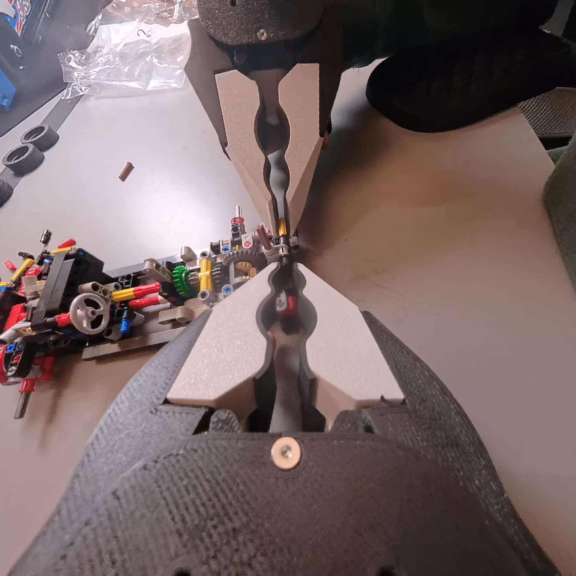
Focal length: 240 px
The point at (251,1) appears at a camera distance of 14 centimetres.
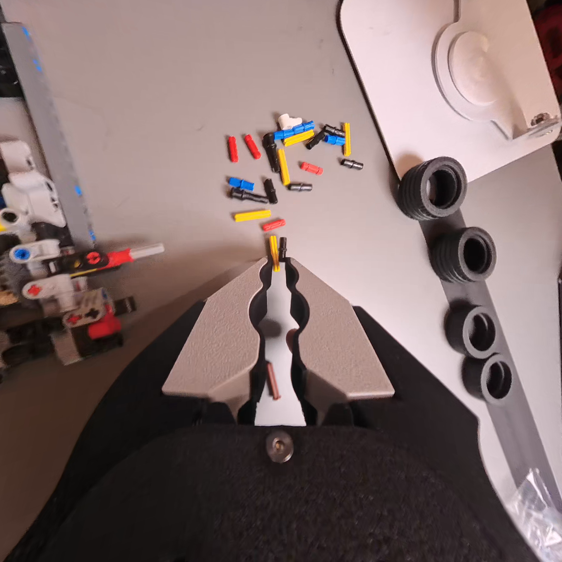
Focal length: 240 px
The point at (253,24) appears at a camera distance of 16 centimetres.
